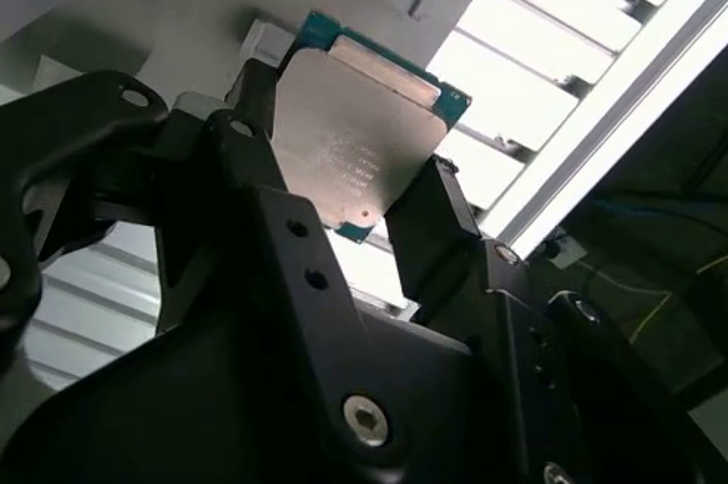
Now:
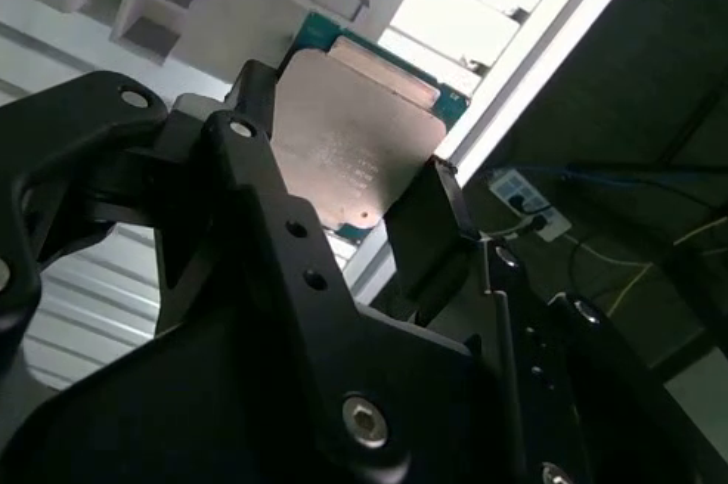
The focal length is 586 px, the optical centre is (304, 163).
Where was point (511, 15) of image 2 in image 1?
[566, 85]
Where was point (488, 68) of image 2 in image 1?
[536, 151]
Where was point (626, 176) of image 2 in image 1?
[648, 204]
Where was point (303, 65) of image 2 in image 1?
moved
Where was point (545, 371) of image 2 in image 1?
on the gripper
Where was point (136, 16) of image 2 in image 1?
hidden
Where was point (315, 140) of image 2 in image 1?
moved
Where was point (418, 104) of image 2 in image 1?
moved
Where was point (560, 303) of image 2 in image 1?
on the gripper
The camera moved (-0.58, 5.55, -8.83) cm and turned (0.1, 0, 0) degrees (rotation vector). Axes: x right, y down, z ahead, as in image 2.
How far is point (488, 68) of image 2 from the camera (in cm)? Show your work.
In image 1: (536, 151)
Lens distortion: small
Corrected for the turn = (536, 151) rotated by (-0.1, 0, 0) degrees = (536, 152)
Parallax in y = 152 - 68 = 84 px
Pixels from centre = 152 - 163 = -11 px
Depth = (focal length × move down - pixels from centre × move ahead) / parallax = (586 × 5.55 - (-11) × (-8.83)) / 84 = (3252.3 - 97.13) / 84 = 3155.17 / 84 = 37.6 cm
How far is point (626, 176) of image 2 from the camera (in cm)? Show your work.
In image 1: (648, 204)
Lens distortion: small
Corrected for the turn = (648, 204) rotated by (-0.1, 0, 0) degrees = (648, 205)
Parallax in y = 205 - 176 = 29 px
Pixels from centre = 205 - 163 = 42 px
Depth = (focal length × move down - pixels from centre × move ahead) / parallax = (586 × 5.55 - 42 × (-8.83)) / 29 = (3252.3 - (-370.86)) / 29 = 3623.16 / 29 = 124.9 cm
